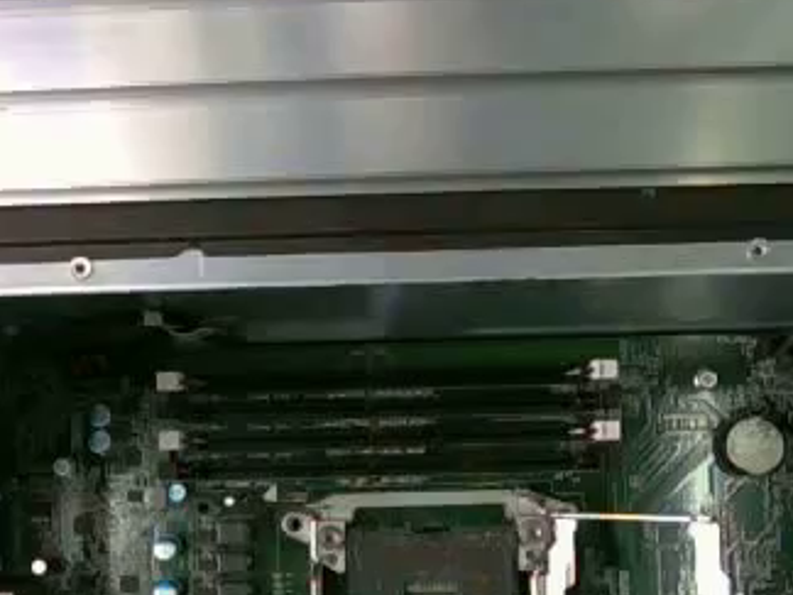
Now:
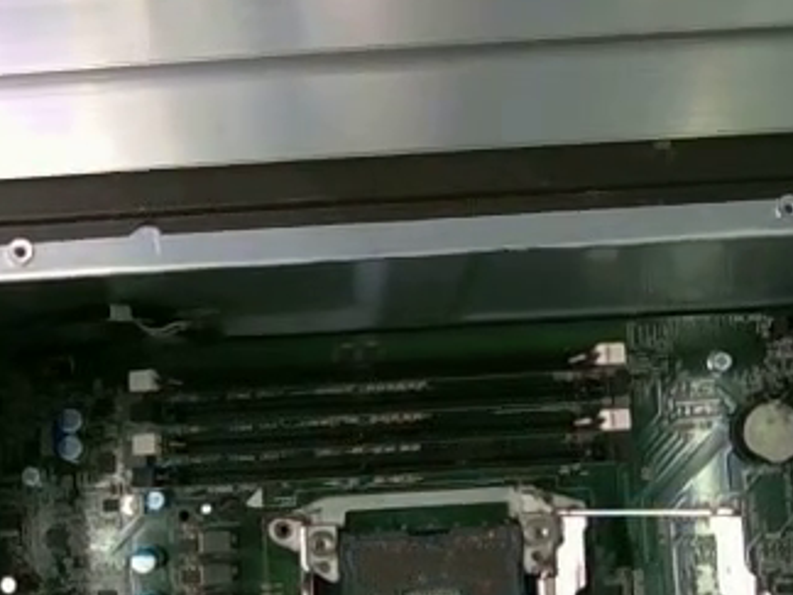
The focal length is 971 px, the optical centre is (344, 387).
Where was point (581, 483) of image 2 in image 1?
[573, 488]
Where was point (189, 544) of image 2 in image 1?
[207, 534]
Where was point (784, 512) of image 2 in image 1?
[761, 521]
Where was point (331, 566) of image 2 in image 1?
[338, 559]
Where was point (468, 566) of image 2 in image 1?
[467, 563]
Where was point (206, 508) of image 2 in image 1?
[227, 501]
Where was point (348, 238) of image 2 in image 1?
[370, 265]
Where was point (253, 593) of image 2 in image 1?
[265, 582]
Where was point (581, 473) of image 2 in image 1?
[573, 479]
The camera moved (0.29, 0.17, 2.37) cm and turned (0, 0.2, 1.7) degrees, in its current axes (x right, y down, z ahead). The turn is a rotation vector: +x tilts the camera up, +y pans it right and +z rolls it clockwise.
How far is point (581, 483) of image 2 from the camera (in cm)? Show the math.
Same point in image 1: (573, 488)
Lens distortion: small
Without the rotation = (573, 488) rotated by (0, -0.2, -1.7) degrees = (572, 481)
Disparity in x = 572 − 581 = -9 px, too small to triangulate
Estimated depth ≈ 31.6 cm
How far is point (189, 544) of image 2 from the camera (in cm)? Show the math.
Same point in image 1: (207, 534)
Lens distortion: small
Without the rotation = (207, 534) rotated by (0, -0.2, -1.7) degrees = (208, 538)
Disparity in x = 208 − 189 = 19 px
Pixels from centre = 208 − 344 = -136 px
Depth = (focal length × move right − pixels from centre × move ahead) ÷ disparity = (971 × 0.29 − (-136) × 2.37) ÷ 19 = (281.59 − (-322.32)) ÷ 19 = 603.91 ÷ 19 = 31.8 cm
